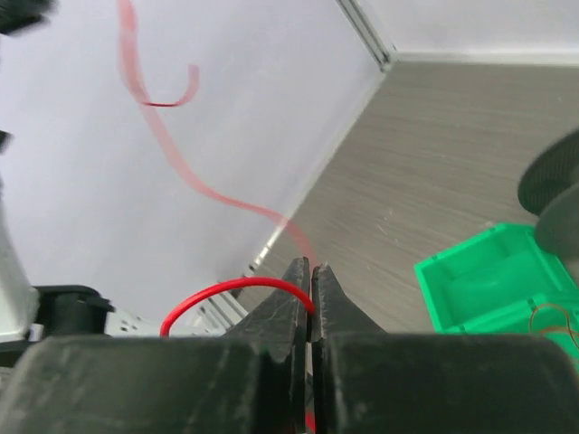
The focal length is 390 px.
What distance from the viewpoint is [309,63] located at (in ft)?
3.038

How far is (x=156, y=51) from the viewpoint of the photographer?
74.3 cm

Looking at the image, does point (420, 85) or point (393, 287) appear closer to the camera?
point (393, 287)

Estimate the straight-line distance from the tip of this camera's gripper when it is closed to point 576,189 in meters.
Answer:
0.358

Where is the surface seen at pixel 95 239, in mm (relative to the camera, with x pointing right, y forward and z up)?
(-377, 791, -44)

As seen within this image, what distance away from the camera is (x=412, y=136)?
79.9 cm

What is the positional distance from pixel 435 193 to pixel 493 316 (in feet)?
0.936

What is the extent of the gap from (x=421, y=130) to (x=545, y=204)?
0.351m

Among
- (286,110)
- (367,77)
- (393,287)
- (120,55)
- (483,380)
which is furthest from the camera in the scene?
(367,77)

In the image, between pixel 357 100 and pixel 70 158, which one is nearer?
pixel 70 158

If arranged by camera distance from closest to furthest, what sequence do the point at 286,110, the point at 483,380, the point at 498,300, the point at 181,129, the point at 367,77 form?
the point at 483,380, the point at 498,300, the point at 181,129, the point at 286,110, the point at 367,77

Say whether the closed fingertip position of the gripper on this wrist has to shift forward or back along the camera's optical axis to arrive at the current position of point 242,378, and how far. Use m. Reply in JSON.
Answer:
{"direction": "back", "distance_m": 0.112}

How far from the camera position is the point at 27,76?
0.655 meters

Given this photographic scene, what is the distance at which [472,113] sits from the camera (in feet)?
2.374

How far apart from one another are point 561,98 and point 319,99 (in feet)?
1.723

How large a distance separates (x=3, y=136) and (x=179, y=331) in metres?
0.701

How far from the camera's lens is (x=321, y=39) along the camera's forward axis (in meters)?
0.921

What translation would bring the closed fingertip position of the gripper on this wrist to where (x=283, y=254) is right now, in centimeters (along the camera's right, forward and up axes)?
(-2.0, 73.8, -6.5)

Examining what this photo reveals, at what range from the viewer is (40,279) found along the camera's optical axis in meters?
0.759

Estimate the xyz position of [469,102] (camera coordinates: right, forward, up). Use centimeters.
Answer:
(35.3, 74.2, 22.5)

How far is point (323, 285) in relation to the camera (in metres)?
0.113

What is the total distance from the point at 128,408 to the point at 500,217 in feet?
2.180

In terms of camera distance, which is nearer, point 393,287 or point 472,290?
point 472,290

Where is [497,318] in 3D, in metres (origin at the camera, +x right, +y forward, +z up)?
(0.257, 0.461, -0.126)

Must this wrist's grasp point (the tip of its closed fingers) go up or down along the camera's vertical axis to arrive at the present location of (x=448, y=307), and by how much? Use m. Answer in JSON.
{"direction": "down", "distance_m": 0.117}

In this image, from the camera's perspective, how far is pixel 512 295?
0.530 meters

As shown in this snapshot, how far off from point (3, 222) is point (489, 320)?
1.800 ft
